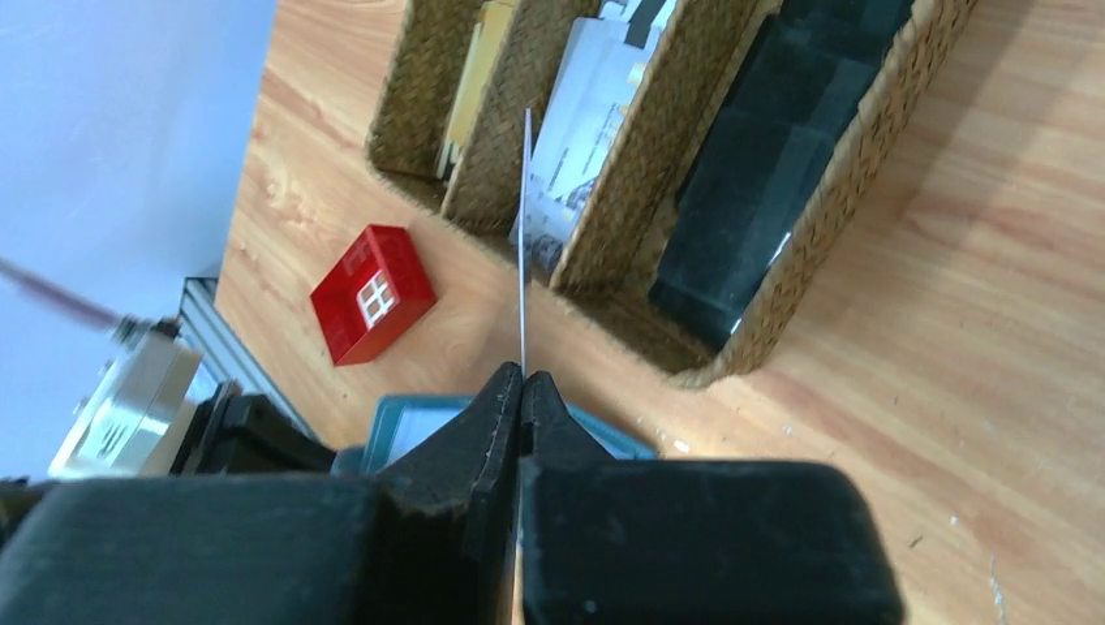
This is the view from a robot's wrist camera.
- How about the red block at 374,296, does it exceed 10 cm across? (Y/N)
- N.
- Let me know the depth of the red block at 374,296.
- About 411 mm from the camera.
